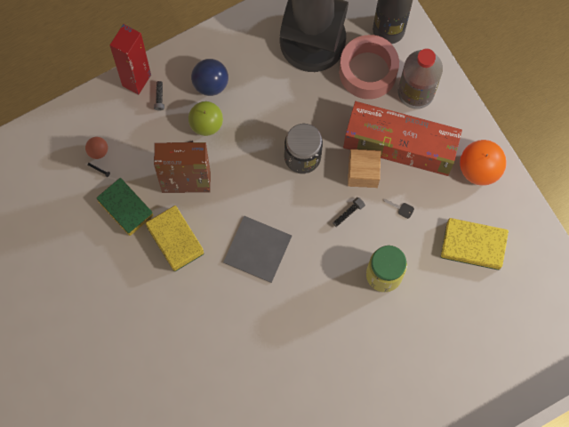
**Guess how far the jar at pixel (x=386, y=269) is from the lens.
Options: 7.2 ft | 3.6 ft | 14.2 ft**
7.2 ft

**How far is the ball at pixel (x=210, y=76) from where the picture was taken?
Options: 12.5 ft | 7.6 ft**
7.6 ft

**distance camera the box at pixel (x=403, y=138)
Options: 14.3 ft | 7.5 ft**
7.5 ft

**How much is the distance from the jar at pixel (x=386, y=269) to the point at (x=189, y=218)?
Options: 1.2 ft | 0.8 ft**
1.2 ft

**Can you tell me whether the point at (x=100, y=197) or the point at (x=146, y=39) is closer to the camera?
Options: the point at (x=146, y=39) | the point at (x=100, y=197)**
the point at (x=100, y=197)

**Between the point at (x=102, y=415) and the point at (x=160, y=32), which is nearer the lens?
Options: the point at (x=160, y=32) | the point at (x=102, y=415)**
the point at (x=102, y=415)

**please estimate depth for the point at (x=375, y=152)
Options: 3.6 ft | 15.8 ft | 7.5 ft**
7.5 ft

